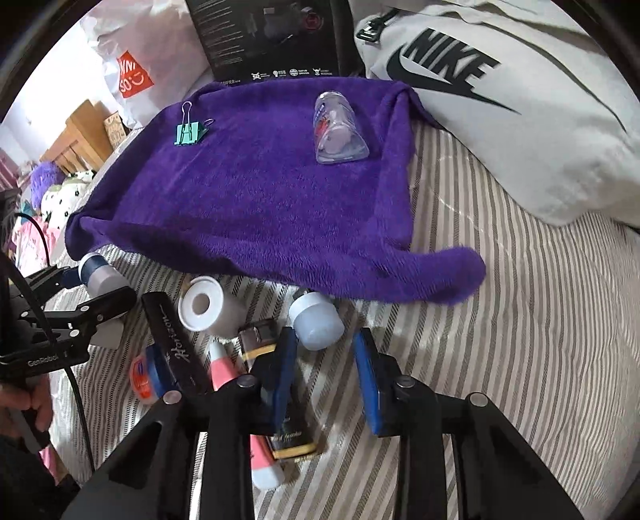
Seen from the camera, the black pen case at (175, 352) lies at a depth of 0.12 m.
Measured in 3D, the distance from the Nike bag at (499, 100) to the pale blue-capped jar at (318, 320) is 0.19 m.
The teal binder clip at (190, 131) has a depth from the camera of 0.22 m.
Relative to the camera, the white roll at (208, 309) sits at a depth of 0.11 m.
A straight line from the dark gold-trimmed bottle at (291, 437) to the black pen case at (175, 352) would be 0.08 m long.
